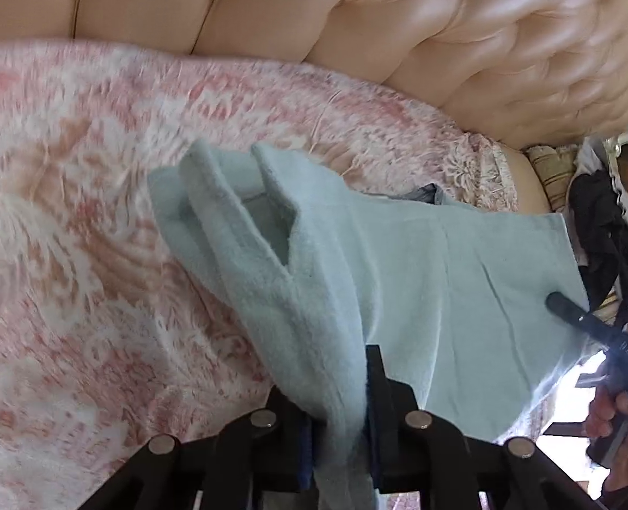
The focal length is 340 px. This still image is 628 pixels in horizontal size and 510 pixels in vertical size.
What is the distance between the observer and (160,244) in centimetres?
20.9

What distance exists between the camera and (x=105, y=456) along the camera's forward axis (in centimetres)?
14.2

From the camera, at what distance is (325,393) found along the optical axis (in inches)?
3.40

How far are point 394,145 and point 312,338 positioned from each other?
0.360 metres

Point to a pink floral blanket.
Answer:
[39,232]

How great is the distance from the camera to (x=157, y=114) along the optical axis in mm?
247

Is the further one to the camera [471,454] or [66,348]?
[66,348]

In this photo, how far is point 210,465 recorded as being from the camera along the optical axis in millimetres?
61

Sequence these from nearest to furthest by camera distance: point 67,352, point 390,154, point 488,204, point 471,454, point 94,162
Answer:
point 471,454
point 67,352
point 94,162
point 390,154
point 488,204

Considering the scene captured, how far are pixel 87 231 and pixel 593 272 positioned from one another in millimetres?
849

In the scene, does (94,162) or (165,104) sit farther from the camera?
(165,104)

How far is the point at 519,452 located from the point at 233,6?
0.313 metres

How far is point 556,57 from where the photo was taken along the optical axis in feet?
1.137

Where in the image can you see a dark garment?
[426,194]

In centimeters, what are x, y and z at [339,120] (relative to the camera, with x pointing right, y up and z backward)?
(2.6, 15.2, -35.7)

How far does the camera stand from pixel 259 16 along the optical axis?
0.746ft

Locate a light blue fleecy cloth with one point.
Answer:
[420,281]

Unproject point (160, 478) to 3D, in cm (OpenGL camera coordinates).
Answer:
(-3.5, -4.8, -5.7)

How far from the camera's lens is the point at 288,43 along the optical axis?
0.870ft

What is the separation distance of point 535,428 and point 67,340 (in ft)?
2.066
